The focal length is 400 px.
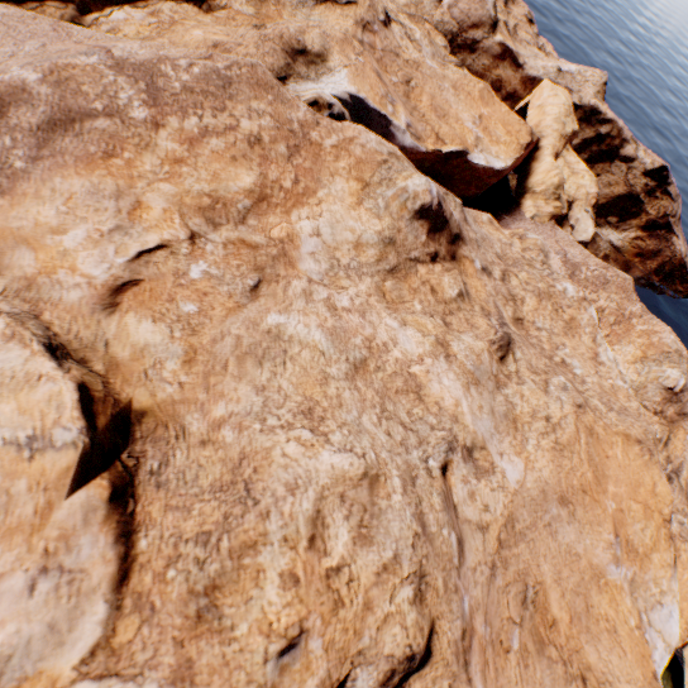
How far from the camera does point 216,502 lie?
11952 millimetres

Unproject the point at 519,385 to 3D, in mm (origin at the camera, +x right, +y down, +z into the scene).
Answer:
(8937, 2068, 20373)

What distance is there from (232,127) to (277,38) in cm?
866

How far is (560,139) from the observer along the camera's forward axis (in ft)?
134

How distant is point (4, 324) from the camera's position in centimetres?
1221

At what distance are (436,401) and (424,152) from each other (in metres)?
19.7

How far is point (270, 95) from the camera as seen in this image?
2064 centimetres

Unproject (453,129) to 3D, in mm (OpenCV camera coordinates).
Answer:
(9071, -17722, 32567)

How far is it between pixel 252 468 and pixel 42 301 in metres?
8.86

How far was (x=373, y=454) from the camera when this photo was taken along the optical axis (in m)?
14.1

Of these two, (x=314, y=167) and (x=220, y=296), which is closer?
(x=220, y=296)

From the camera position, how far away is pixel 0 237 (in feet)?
44.5

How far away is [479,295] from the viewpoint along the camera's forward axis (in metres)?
23.8

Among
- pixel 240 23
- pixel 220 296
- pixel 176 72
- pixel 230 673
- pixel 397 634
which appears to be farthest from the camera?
pixel 240 23

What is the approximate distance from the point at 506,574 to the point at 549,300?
17.8m

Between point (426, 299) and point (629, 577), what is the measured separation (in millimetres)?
15710

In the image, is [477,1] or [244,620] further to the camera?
[477,1]

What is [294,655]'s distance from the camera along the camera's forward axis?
424 inches

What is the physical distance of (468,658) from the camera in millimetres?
13114

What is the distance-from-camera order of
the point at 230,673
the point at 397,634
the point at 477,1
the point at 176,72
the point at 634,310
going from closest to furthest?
the point at 230,673
the point at 397,634
the point at 176,72
the point at 634,310
the point at 477,1

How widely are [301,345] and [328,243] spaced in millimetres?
6220

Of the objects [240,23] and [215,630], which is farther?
[240,23]

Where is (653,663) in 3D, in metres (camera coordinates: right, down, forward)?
(12.93, 13.31, 16.92)
